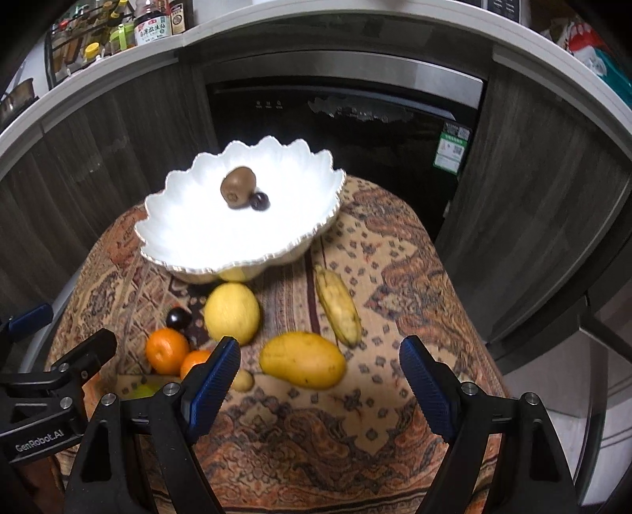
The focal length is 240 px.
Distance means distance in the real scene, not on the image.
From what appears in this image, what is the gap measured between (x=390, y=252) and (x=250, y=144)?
447 mm

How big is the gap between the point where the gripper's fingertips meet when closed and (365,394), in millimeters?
108

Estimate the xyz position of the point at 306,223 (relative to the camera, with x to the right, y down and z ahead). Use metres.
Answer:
(-0.016, -0.063, 0.311)

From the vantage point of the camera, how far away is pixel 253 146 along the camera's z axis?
371 millimetres

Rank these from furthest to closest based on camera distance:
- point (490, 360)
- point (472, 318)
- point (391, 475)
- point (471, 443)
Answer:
1. point (472, 318)
2. point (490, 360)
3. point (391, 475)
4. point (471, 443)

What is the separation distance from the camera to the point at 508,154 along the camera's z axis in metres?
0.263

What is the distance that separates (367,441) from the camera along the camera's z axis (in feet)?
0.560

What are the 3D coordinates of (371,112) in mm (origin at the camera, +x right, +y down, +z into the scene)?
(89, -269, 343)

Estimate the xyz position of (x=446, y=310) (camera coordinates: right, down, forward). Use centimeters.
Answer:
(15.0, 4.5, 25.7)

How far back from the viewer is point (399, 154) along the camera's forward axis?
378 mm

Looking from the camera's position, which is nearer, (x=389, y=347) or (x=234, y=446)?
(x=234, y=446)

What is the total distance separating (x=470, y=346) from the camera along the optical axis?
0.237 meters

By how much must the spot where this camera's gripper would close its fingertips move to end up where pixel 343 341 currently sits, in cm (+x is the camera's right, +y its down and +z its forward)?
(2.1, 2.7, 8.9)

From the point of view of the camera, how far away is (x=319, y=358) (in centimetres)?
18.8

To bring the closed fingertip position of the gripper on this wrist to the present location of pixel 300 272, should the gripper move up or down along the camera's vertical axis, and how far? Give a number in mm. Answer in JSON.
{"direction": "up", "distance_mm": 36}

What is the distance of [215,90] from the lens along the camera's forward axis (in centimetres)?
43.0

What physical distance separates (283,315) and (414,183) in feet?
1.102

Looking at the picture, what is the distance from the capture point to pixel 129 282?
0.909ft

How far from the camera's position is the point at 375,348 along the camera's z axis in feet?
0.738

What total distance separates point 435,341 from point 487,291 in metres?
0.387

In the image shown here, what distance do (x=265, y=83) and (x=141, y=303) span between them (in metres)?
0.460

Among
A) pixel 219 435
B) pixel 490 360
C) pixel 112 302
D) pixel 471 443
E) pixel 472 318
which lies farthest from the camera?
pixel 472 318

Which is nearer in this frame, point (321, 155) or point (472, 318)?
point (321, 155)

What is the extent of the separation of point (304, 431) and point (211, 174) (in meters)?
0.394

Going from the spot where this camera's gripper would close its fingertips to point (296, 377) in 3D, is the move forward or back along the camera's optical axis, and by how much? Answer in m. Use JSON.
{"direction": "forward", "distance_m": 0.056}

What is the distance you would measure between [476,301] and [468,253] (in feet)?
0.538

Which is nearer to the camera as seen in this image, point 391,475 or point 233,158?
point 391,475
